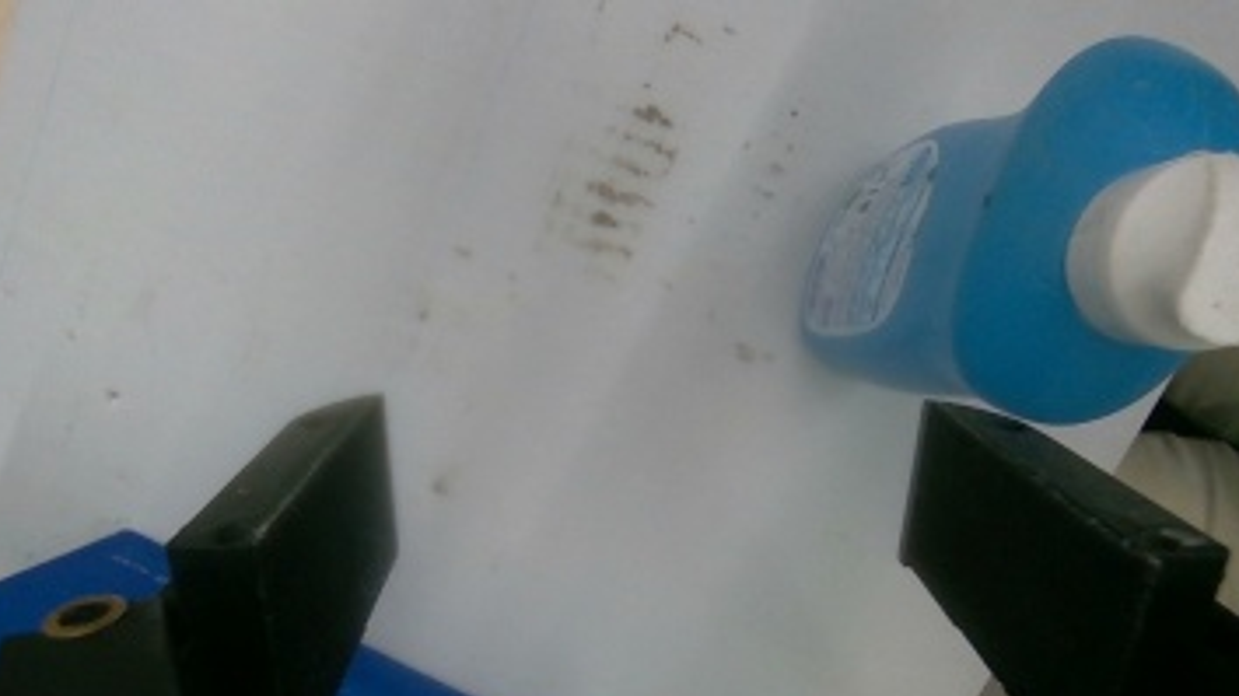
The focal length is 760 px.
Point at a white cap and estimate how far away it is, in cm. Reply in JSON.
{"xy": [1188, 246], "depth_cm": 12.0}
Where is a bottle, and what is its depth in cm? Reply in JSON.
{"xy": [1065, 246], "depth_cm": 14.1}
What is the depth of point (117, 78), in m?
0.320
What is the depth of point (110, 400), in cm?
34.3
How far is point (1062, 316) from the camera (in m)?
0.146
